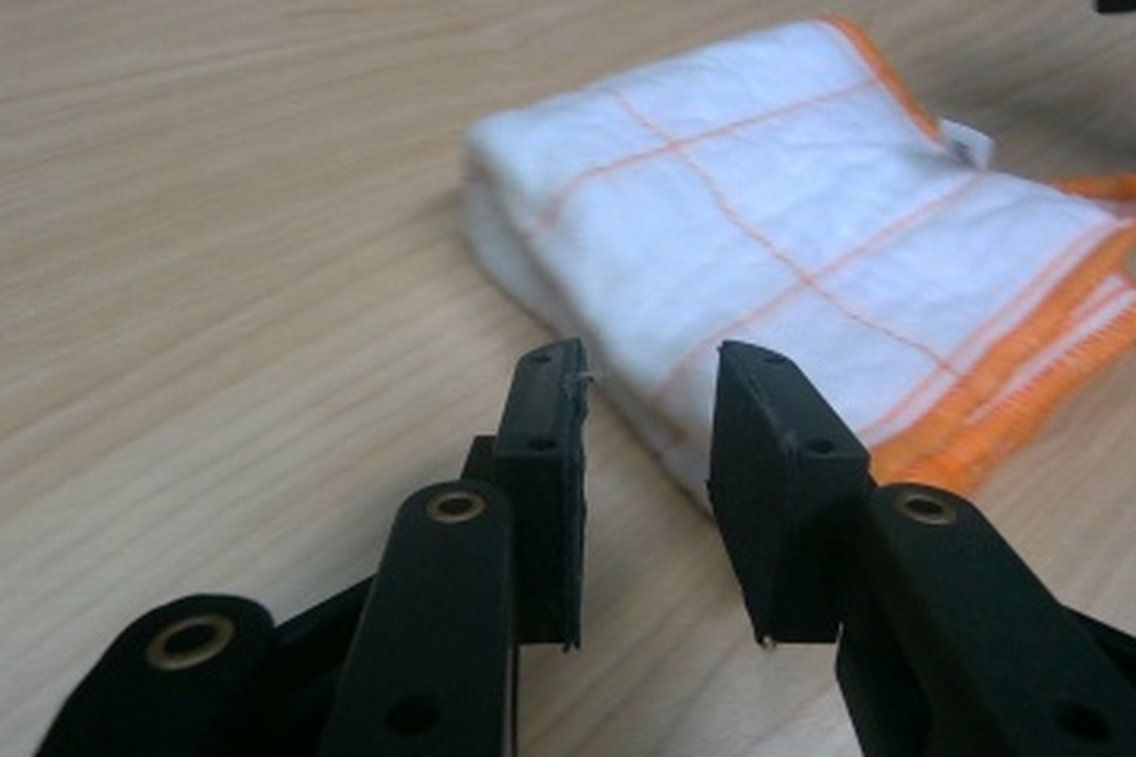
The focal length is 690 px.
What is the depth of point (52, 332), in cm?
14.0
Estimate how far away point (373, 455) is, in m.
0.136
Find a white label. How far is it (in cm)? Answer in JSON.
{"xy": [970, 143], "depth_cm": 18.1}
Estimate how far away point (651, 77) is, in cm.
17.2
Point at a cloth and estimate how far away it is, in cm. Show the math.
Location: (733, 197)
Endpoints: (486, 270), (1130, 247)
Span in pixels = √((1130 − 486)² + (270 − 247)²) = 644 px
Actual span ≈ 15.5 cm
Depth = focal length × actual span / span in pixels = 690 × 15.5 / 644 = 16.6 cm
